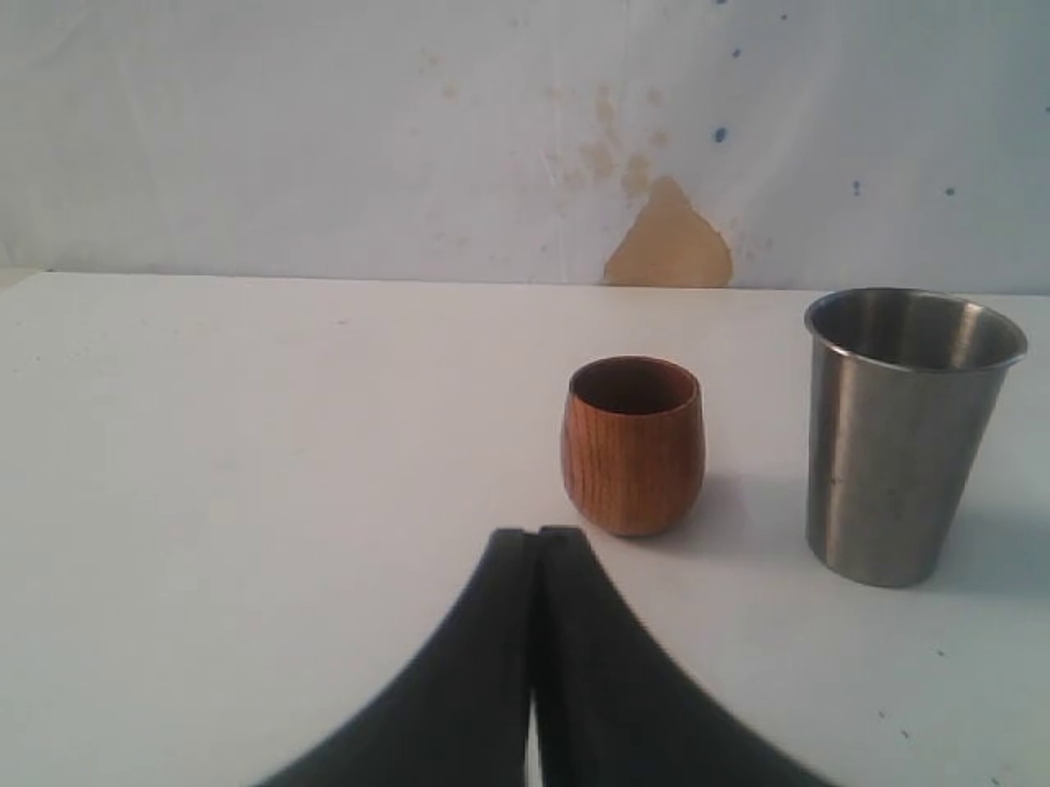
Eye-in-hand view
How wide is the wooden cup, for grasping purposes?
73 mm
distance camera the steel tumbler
345 mm
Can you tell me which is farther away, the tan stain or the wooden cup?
the tan stain
